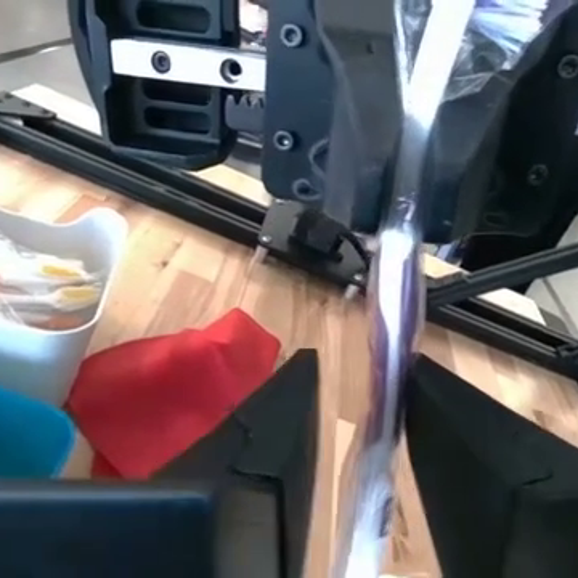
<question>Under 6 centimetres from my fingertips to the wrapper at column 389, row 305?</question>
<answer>yes</answer>
